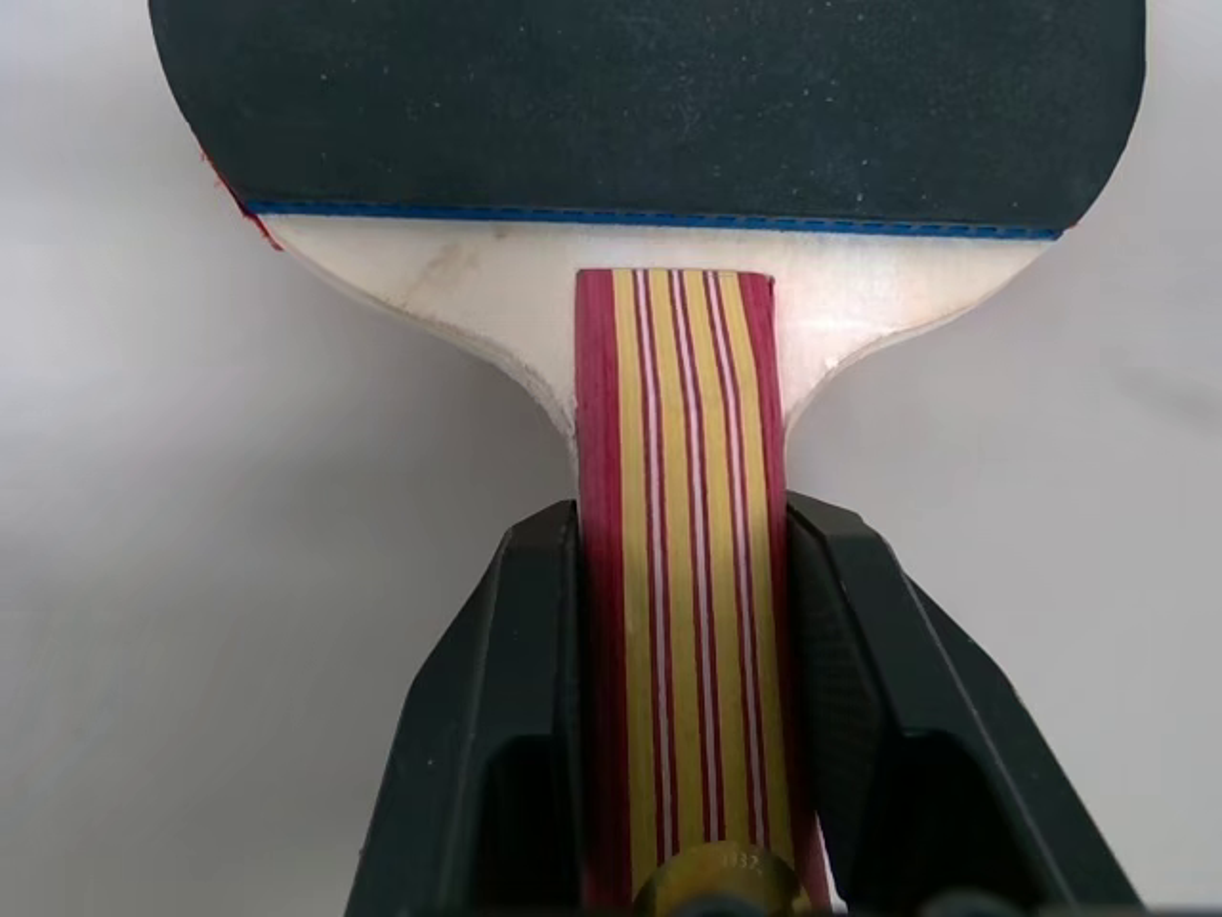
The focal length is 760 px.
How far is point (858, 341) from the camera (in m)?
0.098
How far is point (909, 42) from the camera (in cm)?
10.1
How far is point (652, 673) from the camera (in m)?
0.075
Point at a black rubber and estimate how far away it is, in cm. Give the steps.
Location: (974, 113)
Endpoints: (186, 115), (1133, 115)
Size in pixels = 1133 − 186 = 947 px
Physical size ≈ 12.7 cm
Depth = focal length × physical size ÷ size in pixels = 760 × 12.7 ÷ 947 = 10.2 cm
